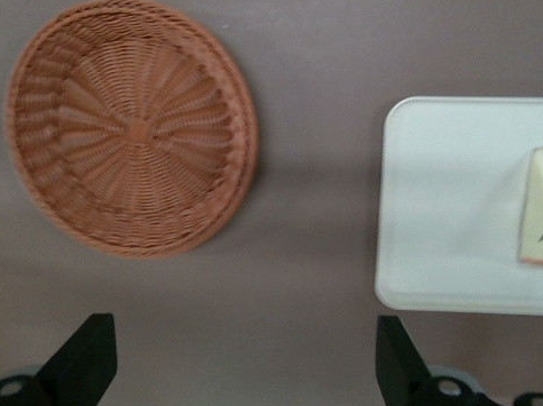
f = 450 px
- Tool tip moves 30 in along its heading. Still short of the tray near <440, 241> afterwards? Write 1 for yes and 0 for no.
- 0
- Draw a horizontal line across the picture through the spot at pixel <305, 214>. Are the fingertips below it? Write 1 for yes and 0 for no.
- 1
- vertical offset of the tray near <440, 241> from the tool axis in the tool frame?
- down: 3.5 in
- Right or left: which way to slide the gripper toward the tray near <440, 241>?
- right
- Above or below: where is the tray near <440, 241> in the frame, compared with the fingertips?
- above
